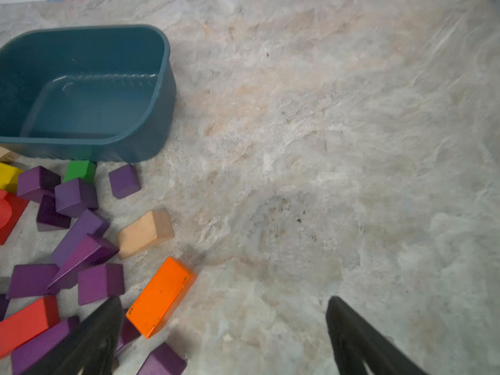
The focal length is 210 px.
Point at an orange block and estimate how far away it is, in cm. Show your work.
Position in the image: (161, 297)
Endpoints: (146, 286), (175, 308)
Size in the image = √((175 - 146)² + (308 - 286)²) = 36 px
Real size ≈ 3.5 cm
Distance from the camera = focal length × real size / size in the image = 210 × 3.5 / 36 = 20.4 cm
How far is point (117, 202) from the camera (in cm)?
27.5
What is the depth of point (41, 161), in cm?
30.7
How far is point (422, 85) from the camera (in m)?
0.295
